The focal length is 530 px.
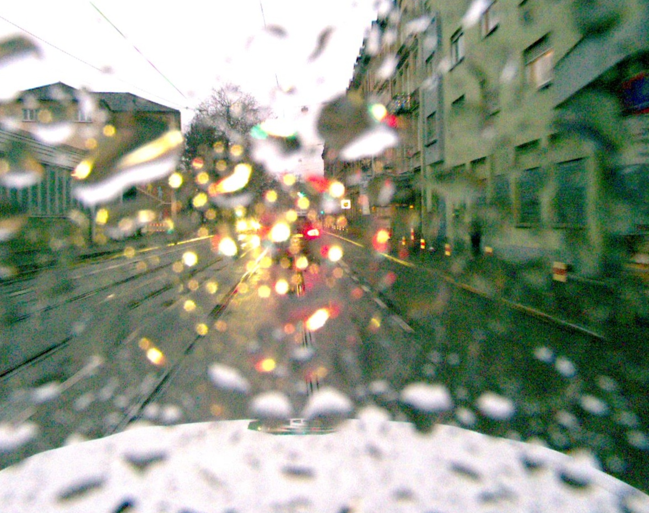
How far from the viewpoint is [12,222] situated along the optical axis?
23.9 metres

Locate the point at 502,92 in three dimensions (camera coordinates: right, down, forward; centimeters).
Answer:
(565, -527, 1744)

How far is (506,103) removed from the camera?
1720cm

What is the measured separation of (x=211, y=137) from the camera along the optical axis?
54.4 meters

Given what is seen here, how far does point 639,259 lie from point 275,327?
5.06 metres

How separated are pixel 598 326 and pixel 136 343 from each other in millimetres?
6129

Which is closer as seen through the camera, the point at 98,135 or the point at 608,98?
the point at 608,98

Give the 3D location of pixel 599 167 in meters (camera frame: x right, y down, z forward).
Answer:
(3.91, -1.28, 7.96)

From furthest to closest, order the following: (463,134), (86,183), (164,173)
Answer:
(164,173) > (86,183) > (463,134)

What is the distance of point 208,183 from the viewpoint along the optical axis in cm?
5362

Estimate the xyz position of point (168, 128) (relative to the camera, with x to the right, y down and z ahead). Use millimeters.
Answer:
(-18333, -14693, 59984)

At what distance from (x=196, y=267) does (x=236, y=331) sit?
1001cm

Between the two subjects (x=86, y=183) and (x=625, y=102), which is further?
(x=86, y=183)

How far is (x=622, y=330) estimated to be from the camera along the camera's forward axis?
25.3 ft

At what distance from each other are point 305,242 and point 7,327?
12.3 meters

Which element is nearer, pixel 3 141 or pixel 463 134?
pixel 463 134

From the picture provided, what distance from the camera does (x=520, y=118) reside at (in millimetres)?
16229

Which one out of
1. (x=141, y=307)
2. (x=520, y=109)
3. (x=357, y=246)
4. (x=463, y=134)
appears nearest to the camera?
(x=141, y=307)

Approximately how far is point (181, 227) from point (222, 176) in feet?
50.9

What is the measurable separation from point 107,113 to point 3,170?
1497 inches

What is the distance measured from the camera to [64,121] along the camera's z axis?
5229cm

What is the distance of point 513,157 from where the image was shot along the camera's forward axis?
17.1 metres

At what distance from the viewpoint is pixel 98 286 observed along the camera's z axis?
12214 mm
